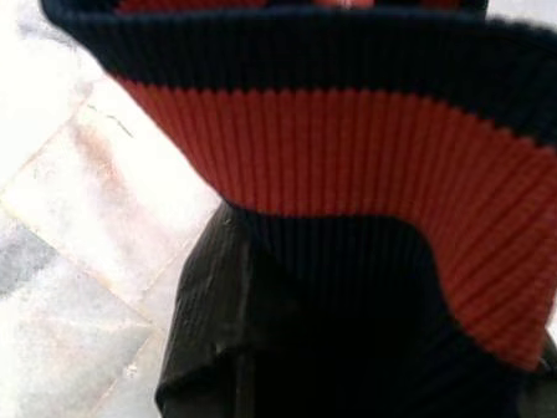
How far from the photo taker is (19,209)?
27.60 inches

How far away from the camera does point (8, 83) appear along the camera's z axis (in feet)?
2.478

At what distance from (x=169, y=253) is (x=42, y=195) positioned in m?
0.206

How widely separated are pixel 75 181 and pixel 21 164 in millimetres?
87

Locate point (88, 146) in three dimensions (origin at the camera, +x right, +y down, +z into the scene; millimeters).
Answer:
(-283, -94, 730)

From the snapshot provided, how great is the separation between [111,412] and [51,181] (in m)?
0.327

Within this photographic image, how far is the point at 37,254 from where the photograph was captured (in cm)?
68.5

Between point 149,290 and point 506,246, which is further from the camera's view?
point 149,290

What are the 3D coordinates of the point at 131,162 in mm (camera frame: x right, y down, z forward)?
(-217, -69, 725)

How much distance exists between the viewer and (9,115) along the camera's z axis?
741 mm

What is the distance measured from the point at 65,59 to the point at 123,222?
292mm

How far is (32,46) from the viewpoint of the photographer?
774mm

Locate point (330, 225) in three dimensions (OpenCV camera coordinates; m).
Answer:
(0.006, 0.002, 0.058)

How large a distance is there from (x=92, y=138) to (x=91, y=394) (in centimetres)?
35.4

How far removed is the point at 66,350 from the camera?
654 millimetres

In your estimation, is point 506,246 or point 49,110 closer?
point 506,246

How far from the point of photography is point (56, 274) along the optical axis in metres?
0.678

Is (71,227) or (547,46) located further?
(71,227)

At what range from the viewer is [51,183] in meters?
0.713

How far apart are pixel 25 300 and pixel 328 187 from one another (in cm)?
71.4

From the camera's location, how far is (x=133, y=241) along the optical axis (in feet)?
2.275
